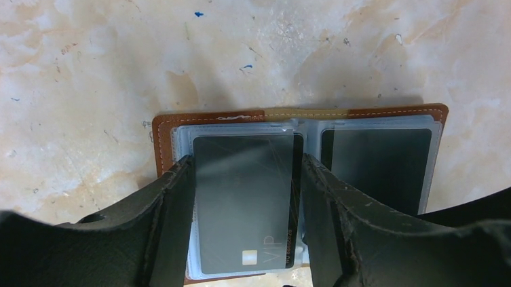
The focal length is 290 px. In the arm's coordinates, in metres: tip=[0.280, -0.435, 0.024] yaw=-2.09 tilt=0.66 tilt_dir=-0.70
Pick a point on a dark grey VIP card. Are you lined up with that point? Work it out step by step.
Dark grey VIP card: pixel (244, 168)
Where the gripper would land if lowered straight down: (248, 162)
Offset right in the image ≈ -0.003 m
Offset up in the image ≈ -0.003 m
Image right, in the arm's axes = (cos(yaw), sin(yaw)) = (cos(-2.09), sin(-2.09)) = (-0.496, -0.868)
Image up, in the arm's axes = (-sin(yaw), cos(yaw)) = (0.868, -0.496)
Move = offset right * image right + offset up * image up = -0.003 * (-0.496, -0.868) + (-0.003) * (0.868, -0.496) = (-0.001, 0.004) m
New position = tip + move = (0.280, -0.435) + (-0.001, 0.004) = (0.279, -0.431) m
Distance to move = sqrt((-0.001)^2 + 0.004^2) = 0.004 m
Lined up (within 0.02 m)? 0.004 < 0.02, so yes
